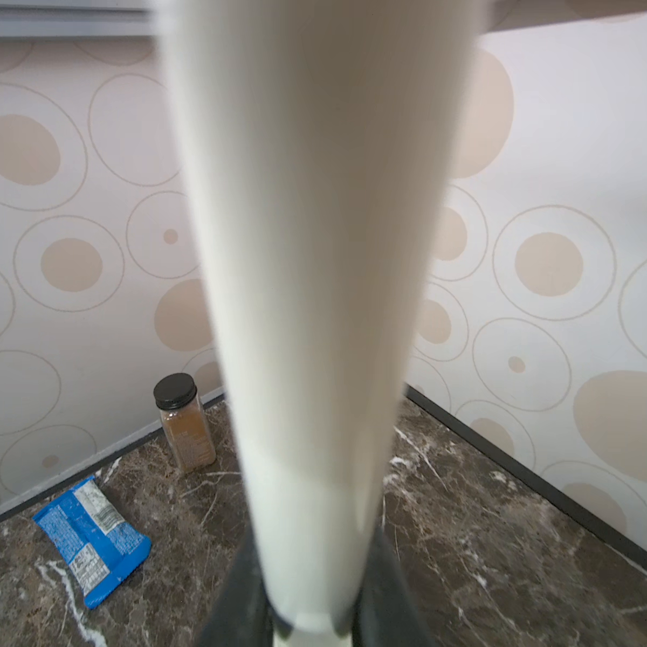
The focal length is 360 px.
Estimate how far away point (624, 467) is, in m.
0.345
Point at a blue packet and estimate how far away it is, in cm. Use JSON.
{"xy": [104, 549], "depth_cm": 34.8}
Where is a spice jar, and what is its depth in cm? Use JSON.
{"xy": [176, 392], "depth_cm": 38.0}
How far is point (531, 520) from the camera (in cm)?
35.9
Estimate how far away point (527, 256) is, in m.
0.351
